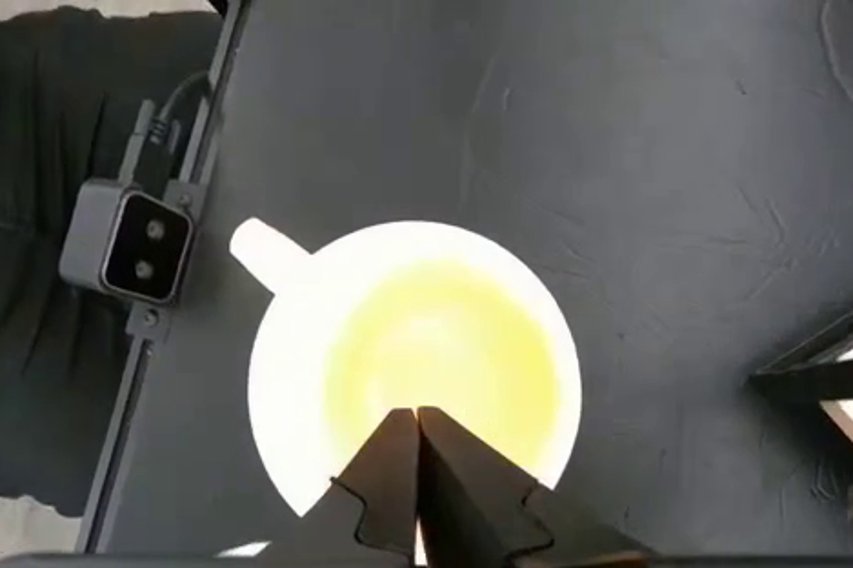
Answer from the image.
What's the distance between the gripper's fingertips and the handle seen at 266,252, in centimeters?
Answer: Roughly 8.9 centimetres.
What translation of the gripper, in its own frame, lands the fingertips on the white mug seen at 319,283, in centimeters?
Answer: 2.0 centimetres to the left, 1.2 centimetres up, 5.7 centimetres forward.
